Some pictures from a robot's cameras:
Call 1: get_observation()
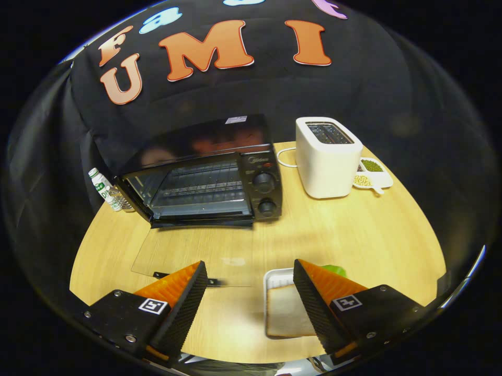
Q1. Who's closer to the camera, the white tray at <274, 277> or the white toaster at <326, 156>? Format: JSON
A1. {"estimate": "white tray"}

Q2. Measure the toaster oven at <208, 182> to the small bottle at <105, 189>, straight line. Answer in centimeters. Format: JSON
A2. {"estimate_cm": 36.3}

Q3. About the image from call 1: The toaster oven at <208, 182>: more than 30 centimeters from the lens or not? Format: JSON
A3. {"estimate": true}

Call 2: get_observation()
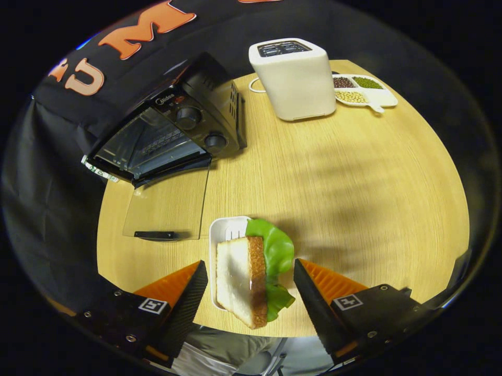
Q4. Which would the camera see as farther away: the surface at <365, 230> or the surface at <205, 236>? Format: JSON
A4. {"estimate": "surface at <205, 236>"}

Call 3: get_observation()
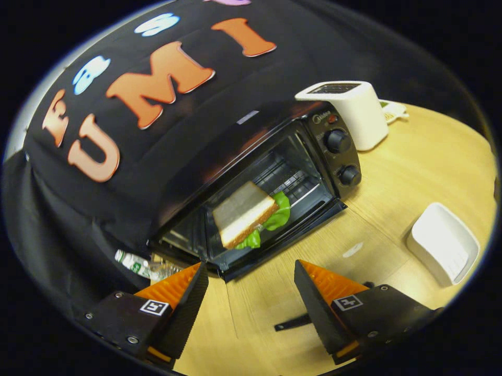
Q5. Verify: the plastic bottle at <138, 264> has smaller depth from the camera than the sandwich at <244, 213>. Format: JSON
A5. {"estimate": false}

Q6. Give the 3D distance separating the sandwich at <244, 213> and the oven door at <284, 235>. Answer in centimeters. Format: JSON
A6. {"estimate_cm": 7.9}

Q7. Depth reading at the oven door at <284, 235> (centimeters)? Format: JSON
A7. {"estimate_cm": 25.8}

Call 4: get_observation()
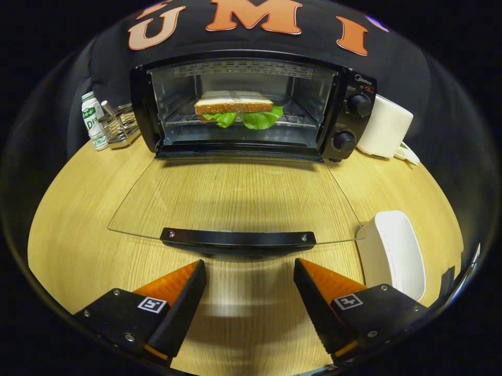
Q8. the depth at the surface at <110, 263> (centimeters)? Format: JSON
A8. {"estimate_cm": 12.9}

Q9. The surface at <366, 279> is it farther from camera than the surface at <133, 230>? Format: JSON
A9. {"estimate": false}

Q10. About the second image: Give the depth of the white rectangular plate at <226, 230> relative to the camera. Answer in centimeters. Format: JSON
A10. {"estimate_cm": 24.0}

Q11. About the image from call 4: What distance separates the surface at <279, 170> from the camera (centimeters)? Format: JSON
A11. {"estimate_cm": 25.8}

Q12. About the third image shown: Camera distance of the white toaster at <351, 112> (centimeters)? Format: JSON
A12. {"estimate_cm": 25.0}

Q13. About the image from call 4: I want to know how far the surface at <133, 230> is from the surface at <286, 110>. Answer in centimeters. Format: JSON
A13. {"estimate_cm": 38.0}

